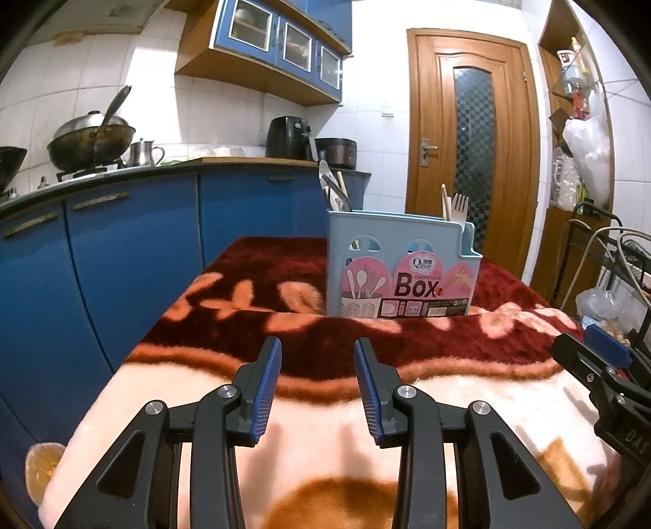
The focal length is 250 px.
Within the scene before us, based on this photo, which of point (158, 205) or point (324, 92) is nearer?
point (158, 205)

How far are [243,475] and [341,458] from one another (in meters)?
0.058

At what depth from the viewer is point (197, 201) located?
623 mm

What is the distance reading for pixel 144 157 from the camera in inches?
28.45

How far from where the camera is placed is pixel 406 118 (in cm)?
130.0

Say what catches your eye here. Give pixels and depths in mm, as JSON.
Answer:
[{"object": "fork", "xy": [460, 208], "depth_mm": 291}, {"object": "blanket", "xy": [285, 448], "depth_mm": 124}, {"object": "light blue utensil box", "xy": [401, 271], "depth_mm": 251}]

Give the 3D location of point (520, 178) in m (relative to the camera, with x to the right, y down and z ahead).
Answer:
(1.195, -0.596, 1.054)

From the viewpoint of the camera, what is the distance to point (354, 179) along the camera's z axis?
4.751 ft

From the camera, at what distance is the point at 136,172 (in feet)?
1.387

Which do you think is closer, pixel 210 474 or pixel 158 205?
pixel 210 474

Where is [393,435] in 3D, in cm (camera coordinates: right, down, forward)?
(2.1, 4.6, 6.1)

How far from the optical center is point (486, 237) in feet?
4.270

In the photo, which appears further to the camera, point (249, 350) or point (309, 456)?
point (249, 350)

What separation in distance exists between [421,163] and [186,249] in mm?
1403

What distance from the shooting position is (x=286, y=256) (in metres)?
0.442

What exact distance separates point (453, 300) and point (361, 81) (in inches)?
68.93

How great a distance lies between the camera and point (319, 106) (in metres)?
1.541

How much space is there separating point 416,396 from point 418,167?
161.5 centimetres
